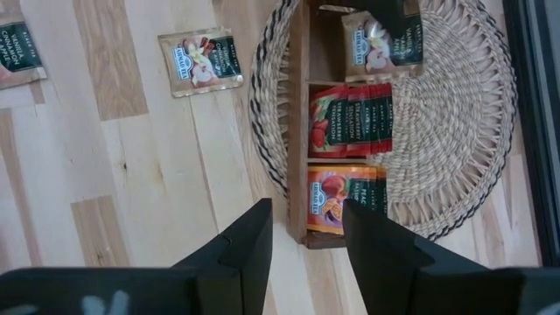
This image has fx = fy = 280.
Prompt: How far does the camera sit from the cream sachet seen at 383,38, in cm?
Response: 27.0cm.

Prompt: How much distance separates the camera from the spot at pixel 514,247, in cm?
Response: 40.5cm.

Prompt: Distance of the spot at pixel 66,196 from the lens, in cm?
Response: 27.5cm.

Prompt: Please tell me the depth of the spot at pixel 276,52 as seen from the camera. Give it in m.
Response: 0.319m.

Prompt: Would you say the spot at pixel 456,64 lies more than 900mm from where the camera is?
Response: No.

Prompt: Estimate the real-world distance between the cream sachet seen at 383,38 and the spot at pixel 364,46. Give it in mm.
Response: 19mm.

